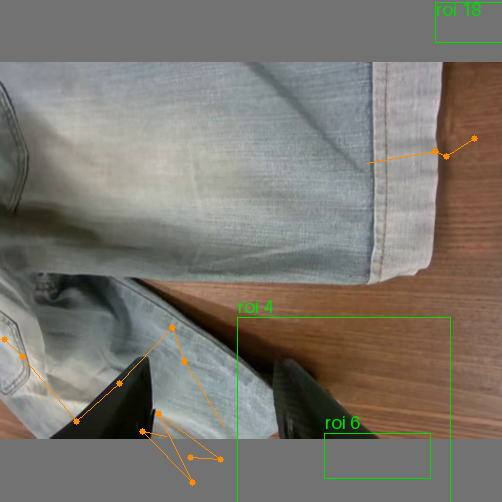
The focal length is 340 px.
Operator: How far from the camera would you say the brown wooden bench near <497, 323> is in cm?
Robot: 22.8 cm
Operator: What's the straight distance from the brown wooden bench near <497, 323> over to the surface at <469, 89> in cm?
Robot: 14.2 cm
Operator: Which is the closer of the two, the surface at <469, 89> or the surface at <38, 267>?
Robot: the surface at <469, 89>
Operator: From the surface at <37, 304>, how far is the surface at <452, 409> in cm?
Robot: 37.8 cm
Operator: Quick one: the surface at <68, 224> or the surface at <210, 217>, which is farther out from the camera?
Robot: the surface at <68, 224>
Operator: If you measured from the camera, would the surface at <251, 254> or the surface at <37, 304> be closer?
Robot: the surface at <251, 254>
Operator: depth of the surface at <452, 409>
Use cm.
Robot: 25.1 cm
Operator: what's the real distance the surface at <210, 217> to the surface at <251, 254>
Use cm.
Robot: 4.2 cm
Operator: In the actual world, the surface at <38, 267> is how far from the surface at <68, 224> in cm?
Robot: 6.5 cm
